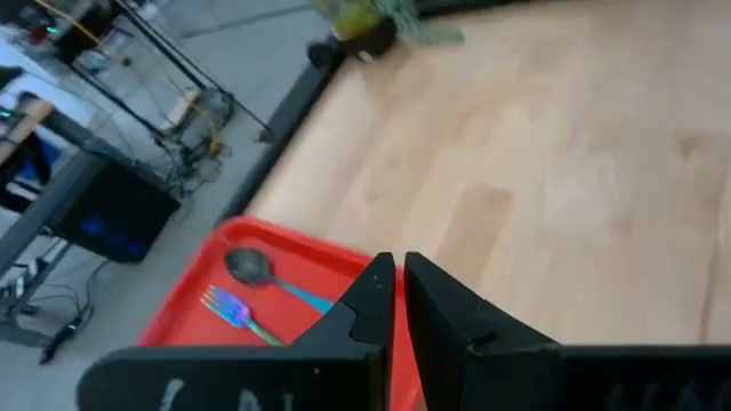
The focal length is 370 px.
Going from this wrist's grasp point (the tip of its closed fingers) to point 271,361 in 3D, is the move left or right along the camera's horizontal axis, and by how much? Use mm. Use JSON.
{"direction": "left", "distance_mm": 19}

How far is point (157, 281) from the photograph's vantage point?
6.762ft

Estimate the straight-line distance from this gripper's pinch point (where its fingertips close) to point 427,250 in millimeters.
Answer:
252

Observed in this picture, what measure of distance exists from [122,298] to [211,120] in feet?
4.482

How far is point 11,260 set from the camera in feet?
6.739

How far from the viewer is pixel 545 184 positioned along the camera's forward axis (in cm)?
33.3

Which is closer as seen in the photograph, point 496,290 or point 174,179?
point 496,290

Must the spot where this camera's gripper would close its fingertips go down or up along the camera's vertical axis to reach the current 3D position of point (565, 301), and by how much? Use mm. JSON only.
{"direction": "down", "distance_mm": 51}

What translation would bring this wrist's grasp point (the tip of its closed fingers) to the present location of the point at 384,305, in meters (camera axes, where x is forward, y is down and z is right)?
(-0.038, 0.000, -0.007)

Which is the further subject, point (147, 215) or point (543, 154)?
point (147, 215)

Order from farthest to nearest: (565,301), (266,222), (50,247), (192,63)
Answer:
(192,63)
(50,247)
(266,222)
(565,301)

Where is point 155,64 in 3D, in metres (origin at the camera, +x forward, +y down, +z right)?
(3.181, -1.255, -1.845)

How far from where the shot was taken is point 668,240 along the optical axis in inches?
10.41

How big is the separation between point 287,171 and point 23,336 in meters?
2.534

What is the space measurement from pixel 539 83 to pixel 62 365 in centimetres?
269.0

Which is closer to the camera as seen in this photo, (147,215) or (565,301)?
(565,301)

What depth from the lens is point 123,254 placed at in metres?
2.266

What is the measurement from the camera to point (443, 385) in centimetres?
7.4

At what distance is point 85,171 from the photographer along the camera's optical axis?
2.143 metres

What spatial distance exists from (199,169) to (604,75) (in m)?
2.579

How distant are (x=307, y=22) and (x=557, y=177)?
3.027 metres

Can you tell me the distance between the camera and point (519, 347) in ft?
0.183

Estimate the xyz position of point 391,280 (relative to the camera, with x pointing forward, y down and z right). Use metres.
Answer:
(0.086, 0.016, 0.005)

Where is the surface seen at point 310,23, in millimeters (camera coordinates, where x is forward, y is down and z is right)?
(2883, -1455, -457)

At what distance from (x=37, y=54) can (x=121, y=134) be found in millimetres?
874

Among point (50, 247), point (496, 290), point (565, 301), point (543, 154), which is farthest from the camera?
point (50, 247)

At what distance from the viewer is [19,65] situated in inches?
86.78
